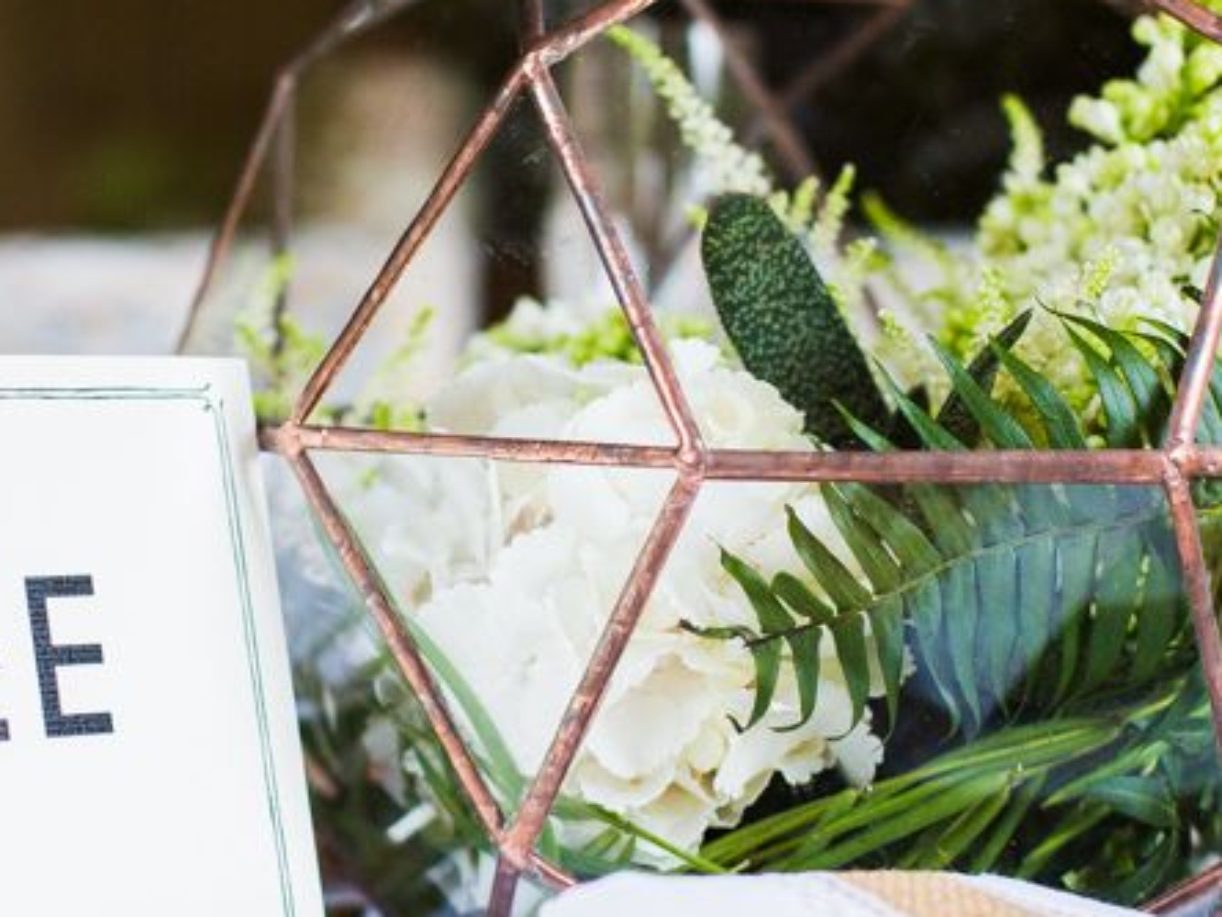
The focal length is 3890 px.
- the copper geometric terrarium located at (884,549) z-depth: 708 millimetres.
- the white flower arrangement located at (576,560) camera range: 721 millimetres.
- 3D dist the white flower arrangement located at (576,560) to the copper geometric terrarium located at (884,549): 58 millimetres.
